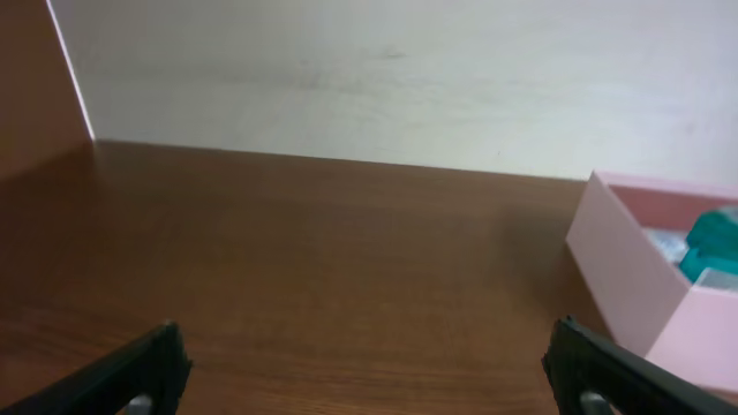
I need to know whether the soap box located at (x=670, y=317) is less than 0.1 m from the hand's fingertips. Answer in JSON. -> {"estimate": false}
